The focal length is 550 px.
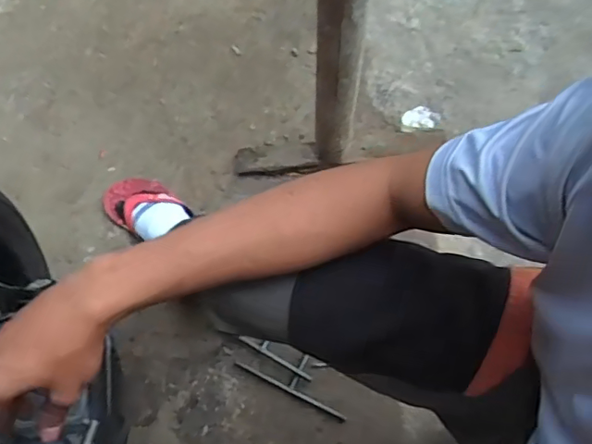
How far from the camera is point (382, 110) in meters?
1.065

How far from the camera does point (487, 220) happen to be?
0.374m

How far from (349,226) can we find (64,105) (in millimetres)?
859

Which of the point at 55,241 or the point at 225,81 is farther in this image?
the point at 225,81

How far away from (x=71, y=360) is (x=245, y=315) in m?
0.147

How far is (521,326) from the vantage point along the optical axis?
1.503ft

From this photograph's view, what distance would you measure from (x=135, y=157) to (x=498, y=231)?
0.813 metres

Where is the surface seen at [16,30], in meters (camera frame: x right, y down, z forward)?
(-0.593, -0.405, 1.164)

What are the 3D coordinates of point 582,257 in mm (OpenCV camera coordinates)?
(163, 20, 313)

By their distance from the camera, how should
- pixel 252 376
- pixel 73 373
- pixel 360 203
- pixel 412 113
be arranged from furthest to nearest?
pixel 412 113
pixel 252 376
pixel 360 203
pixel 73 373

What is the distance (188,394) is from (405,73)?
73.7 centimetres

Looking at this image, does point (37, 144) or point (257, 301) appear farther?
point (37, 144)

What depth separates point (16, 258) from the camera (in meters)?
0.752

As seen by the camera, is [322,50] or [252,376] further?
[252,376]

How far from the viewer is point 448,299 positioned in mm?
460

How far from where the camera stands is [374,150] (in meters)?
0.992

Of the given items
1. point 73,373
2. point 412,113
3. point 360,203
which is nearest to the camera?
point 73,373

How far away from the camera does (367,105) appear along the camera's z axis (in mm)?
1066

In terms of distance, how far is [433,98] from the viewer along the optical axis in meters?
1.073

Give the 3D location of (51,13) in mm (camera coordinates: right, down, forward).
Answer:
(-522, -445, 1172)

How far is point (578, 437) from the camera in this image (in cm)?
35.9

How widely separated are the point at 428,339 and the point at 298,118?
69.4 centimetres

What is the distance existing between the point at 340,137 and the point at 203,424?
1.678 ft
